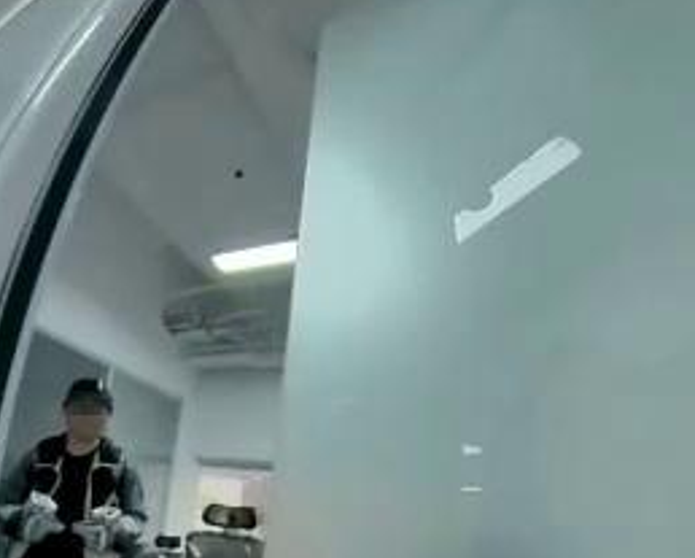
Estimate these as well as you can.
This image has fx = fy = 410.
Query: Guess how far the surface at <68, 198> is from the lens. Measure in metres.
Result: 0.31m
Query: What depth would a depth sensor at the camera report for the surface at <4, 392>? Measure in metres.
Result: 0.22m
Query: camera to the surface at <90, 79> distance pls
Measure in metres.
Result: 0.38m
